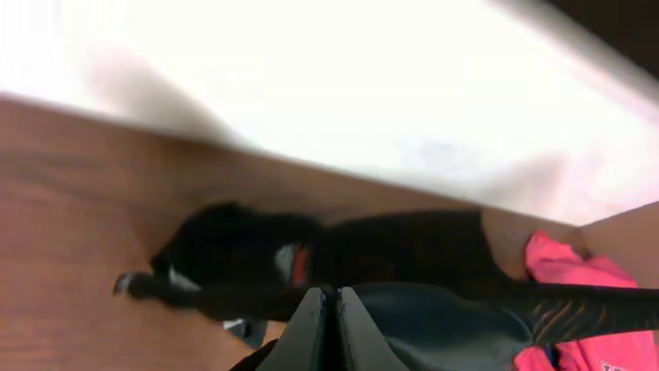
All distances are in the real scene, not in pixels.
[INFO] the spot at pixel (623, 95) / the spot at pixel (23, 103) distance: 85.2 cm
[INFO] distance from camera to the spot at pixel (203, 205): 49.6 cm
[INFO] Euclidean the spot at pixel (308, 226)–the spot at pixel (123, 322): 28.5 cm
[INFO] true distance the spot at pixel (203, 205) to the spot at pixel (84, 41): 24.4 cm
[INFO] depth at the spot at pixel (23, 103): 44.2 cm
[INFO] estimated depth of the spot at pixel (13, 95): 43.3 cm
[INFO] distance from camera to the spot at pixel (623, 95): 49.7 cm
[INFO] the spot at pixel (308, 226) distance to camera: 56.4 cm
